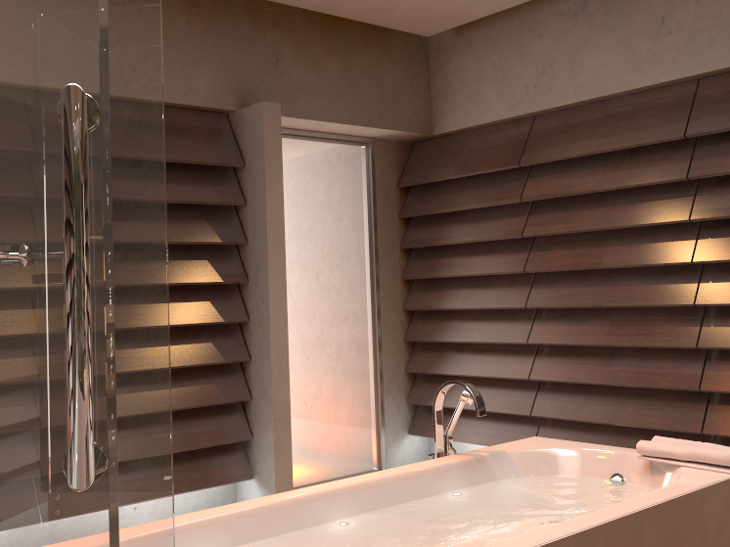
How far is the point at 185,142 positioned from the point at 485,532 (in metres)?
2.53

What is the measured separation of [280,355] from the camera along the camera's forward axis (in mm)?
4162

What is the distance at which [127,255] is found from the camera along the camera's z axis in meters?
0.95

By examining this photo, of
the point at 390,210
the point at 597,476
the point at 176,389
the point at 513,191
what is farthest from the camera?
the point at 390,210

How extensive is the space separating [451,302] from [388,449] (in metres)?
0.97

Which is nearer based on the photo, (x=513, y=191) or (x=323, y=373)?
(x=513, y=191)

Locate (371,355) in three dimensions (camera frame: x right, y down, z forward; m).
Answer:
(0.04, 0.49, 5.20)

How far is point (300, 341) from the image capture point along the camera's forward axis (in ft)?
16.0

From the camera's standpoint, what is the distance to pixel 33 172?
36.6 inches

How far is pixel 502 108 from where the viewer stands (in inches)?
188

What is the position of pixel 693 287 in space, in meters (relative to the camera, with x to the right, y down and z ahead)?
(1.48, 0.06, 3.85)

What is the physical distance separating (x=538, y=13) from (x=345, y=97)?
1139mm

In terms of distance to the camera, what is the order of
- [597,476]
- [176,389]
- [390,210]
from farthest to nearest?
1. [390,210]
2. [176,389]
3. [597,476]

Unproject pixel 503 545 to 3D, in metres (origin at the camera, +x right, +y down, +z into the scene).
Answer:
(0.31, 0.60, 1.92)

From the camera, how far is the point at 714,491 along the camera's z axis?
7.82 feet

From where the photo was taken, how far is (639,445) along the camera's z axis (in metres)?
2.75

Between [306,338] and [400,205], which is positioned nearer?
[306,338]

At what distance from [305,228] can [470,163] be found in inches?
39.5

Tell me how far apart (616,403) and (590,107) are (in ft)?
4.94

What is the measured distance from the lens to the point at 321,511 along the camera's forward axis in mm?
2522

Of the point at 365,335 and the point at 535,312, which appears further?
the point at 365,335

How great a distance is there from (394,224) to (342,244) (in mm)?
405

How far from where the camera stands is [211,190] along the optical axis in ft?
13.8
